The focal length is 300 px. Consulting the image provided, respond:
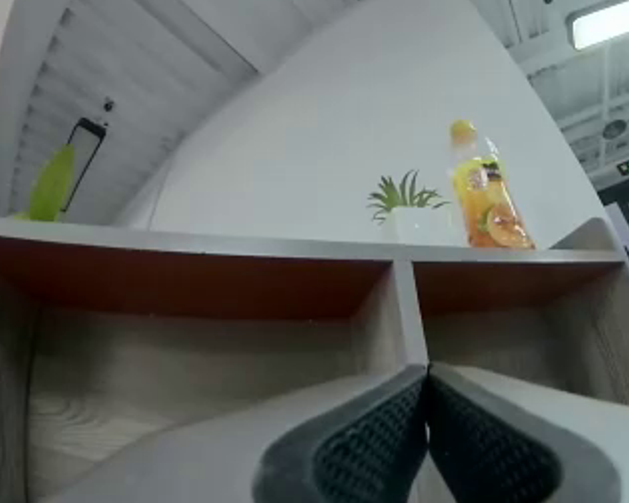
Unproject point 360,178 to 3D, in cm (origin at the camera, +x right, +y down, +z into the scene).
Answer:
(10.4, -17.3, 70.2)

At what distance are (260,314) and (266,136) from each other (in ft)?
3.378

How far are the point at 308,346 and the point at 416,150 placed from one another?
50.9 centimetres

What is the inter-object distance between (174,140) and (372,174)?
6.571ft

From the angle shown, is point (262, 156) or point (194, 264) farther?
point (262, 156)

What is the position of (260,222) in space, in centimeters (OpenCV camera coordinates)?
(-16.2, -8.5, 93.2)

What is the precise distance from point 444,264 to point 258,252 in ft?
0.359

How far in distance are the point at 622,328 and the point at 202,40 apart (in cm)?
204.7

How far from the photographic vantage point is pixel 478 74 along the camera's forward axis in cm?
56.0

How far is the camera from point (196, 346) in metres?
0.261

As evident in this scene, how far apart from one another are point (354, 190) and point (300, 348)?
50.1 centimetres

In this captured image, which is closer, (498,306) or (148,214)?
(498,306)

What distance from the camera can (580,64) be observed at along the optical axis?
1.205 m

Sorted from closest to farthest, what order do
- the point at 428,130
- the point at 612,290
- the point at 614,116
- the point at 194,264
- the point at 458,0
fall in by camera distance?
the point at 194,264 → the point at 612,290 → the point at 428,130 → the point at 458,0 → the point at 614,116

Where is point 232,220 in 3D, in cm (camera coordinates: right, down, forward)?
(-28.2, -10.2, 107.1)

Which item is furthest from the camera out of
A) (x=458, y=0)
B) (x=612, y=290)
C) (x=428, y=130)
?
(x=458, y=0)

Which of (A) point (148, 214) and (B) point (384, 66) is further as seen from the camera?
(A) point (148, 214)

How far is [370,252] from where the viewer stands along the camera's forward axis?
171 millimetres

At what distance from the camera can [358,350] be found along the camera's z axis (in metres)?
0.254

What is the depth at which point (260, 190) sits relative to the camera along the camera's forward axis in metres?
1.013

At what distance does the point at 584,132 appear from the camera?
1.502m

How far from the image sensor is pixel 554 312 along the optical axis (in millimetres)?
288

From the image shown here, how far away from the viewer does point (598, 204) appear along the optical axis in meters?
0.317
